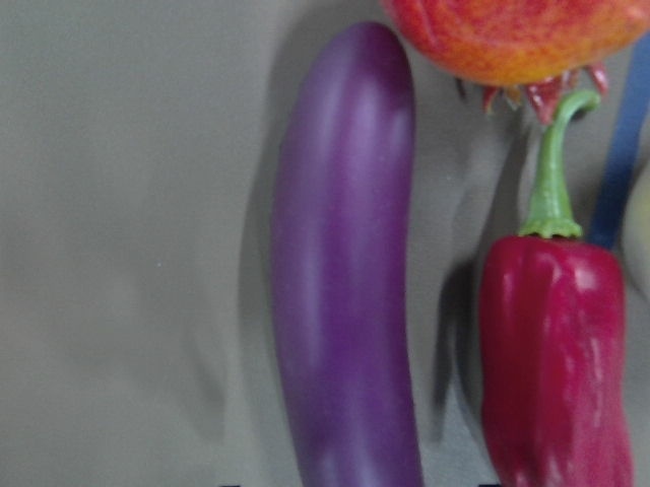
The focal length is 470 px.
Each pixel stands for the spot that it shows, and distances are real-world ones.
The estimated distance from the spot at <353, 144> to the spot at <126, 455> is 0.143 metres.
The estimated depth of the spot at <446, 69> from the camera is 0.111 metres.
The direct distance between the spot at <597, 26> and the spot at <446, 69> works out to 0.031 metres.
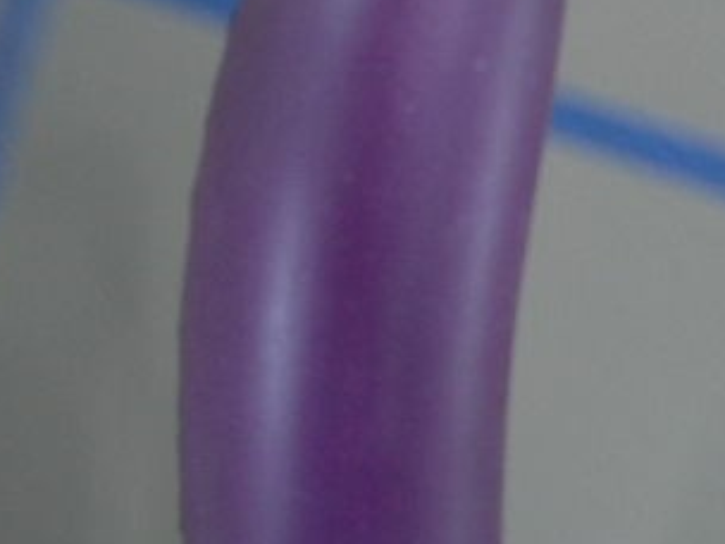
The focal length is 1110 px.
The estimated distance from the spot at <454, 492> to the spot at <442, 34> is 0.050 metres.
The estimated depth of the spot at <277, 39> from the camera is 0.121 metres.
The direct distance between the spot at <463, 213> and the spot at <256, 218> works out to 0.022 metres.
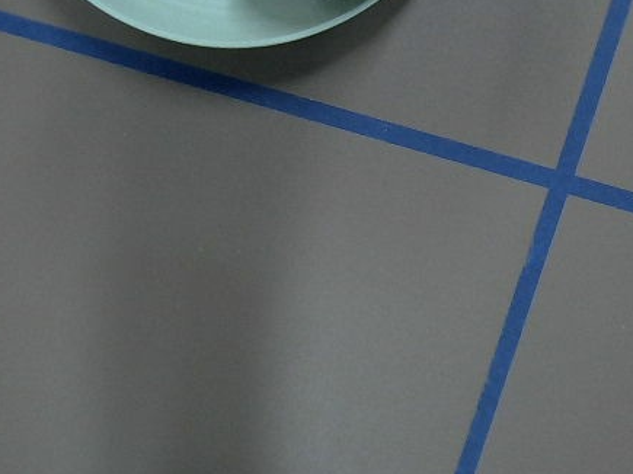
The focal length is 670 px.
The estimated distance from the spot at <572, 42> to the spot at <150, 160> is 0.221 metres.
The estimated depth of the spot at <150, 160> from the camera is 0.343 metres.
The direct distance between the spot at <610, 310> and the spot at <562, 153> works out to 0.085 metres.
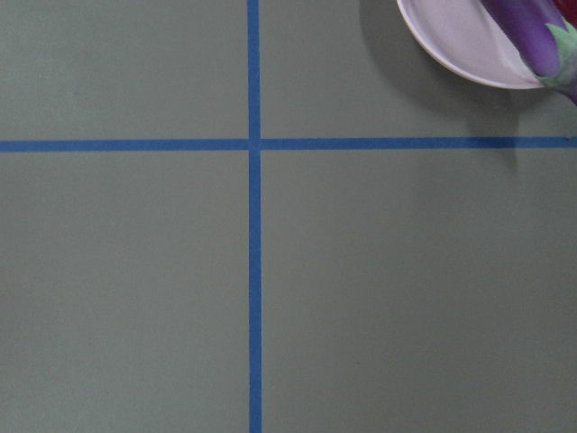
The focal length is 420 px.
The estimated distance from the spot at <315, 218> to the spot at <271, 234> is 0.039 metres.
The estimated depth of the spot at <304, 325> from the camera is 0.346 metres.
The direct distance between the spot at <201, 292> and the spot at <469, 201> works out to 0.237 metres.
